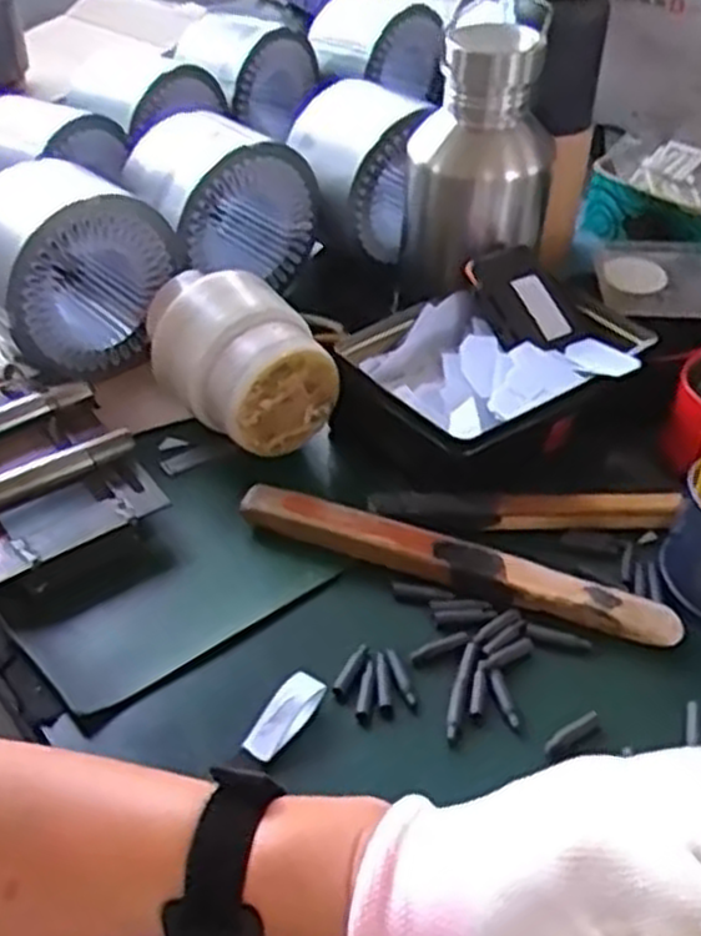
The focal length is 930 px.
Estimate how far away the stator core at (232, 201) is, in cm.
84.5
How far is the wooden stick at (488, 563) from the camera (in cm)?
59.2
